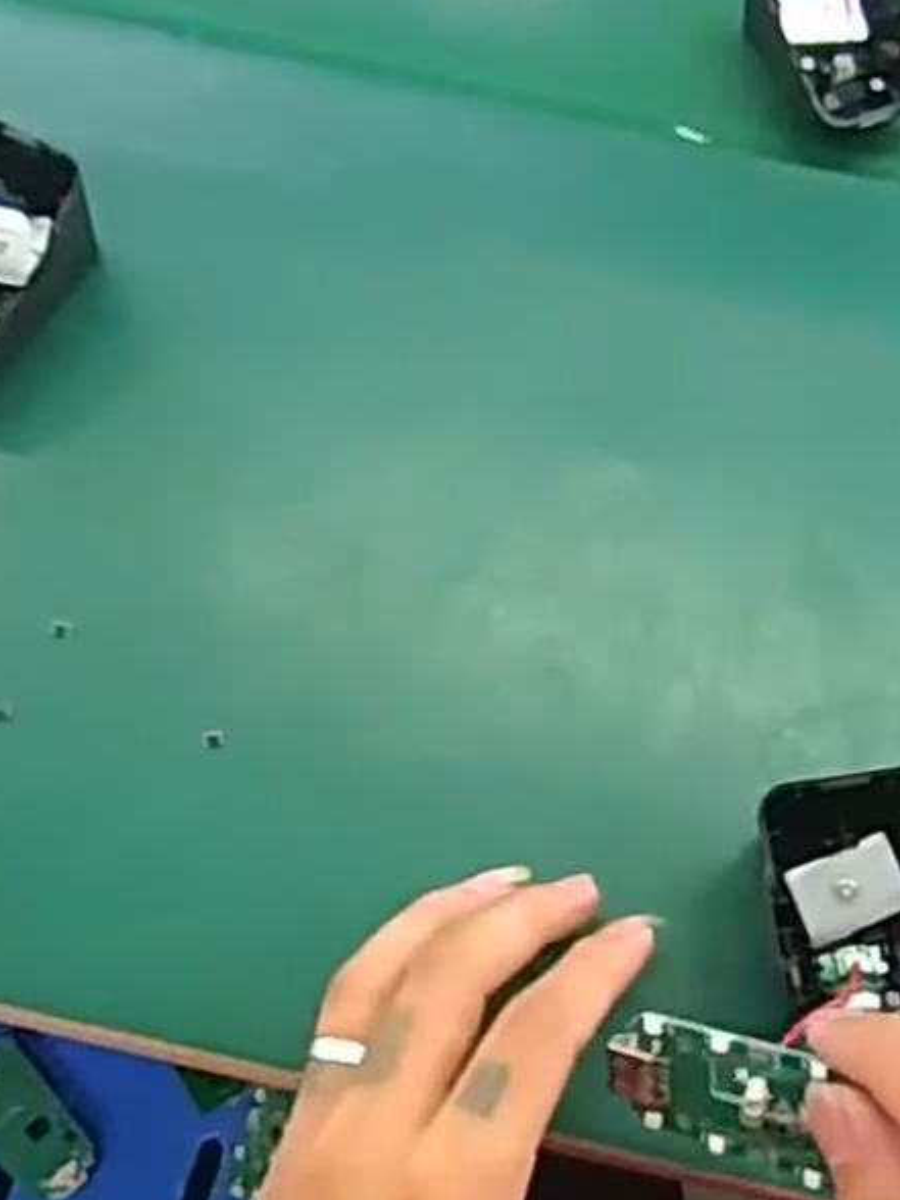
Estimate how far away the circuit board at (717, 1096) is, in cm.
31.5
